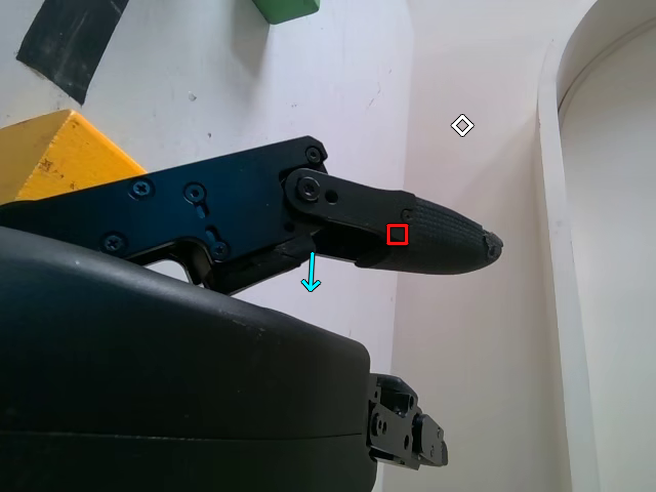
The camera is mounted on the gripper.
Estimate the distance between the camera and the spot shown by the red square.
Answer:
9.8 cm
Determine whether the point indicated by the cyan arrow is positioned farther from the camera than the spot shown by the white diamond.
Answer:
No
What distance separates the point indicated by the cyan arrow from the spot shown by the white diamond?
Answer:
54.3 cm
